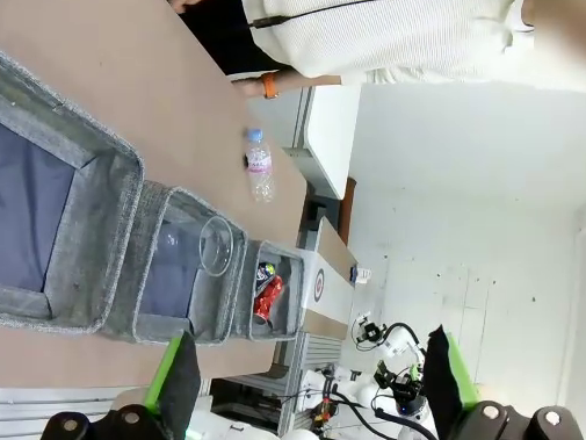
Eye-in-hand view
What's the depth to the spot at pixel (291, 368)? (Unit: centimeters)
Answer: 194.4 centimeters
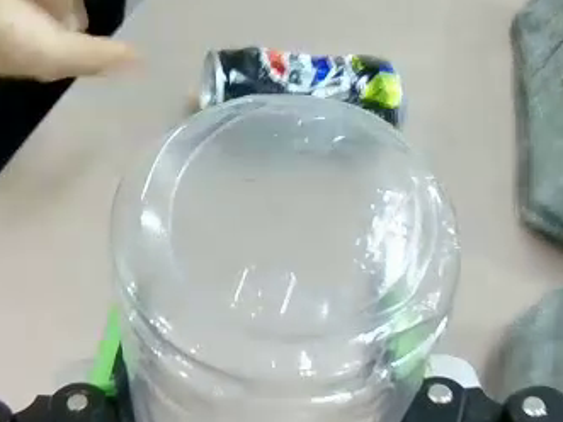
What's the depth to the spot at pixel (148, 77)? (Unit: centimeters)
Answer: 36.9 centimeters
